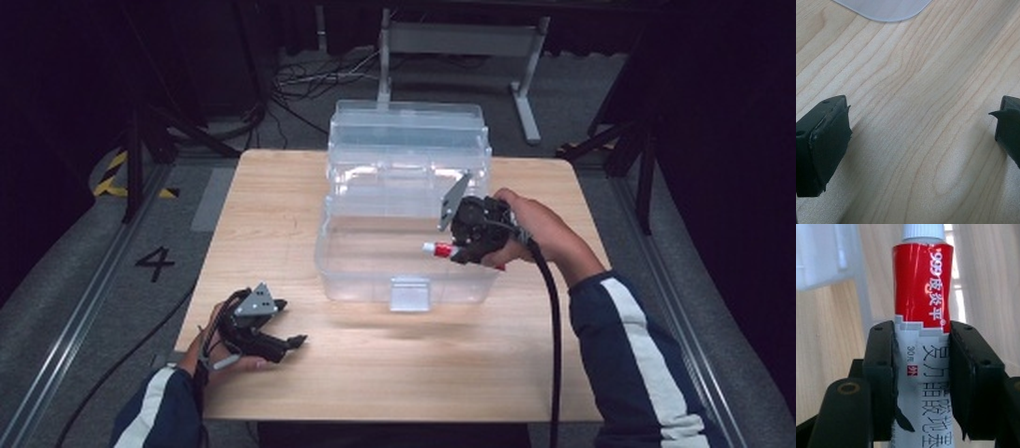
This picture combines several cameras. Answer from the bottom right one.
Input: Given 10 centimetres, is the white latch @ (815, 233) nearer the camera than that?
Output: no
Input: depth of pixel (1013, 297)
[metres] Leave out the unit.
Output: 0.262
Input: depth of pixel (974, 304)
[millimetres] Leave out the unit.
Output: 255
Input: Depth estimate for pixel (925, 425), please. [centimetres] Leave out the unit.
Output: 9.5
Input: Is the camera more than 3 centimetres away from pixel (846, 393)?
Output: yes
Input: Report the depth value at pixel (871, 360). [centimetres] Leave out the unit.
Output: 7.7
